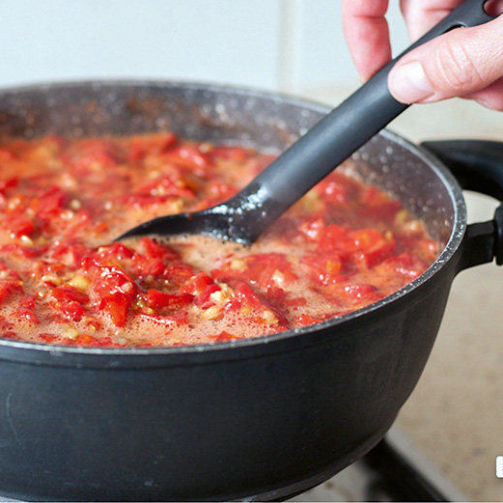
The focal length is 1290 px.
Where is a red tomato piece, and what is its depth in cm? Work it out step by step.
Pixel: (114, 293)
Endpoints: (106, 266), (123, 325)
Size in pixels = sqrt((123 - 106)**2 + (325 - 266)**2) = 61 px
True size ~ 2.5 cm
Distance from the camera = focal length * true size / size in pixels = 1290 * 2.5 / 61 = 52.9 cm
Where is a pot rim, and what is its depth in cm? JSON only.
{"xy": [97, 354], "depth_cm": 44.4}
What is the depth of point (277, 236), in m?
0.613
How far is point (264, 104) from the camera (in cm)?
70.0
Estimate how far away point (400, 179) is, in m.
0.646
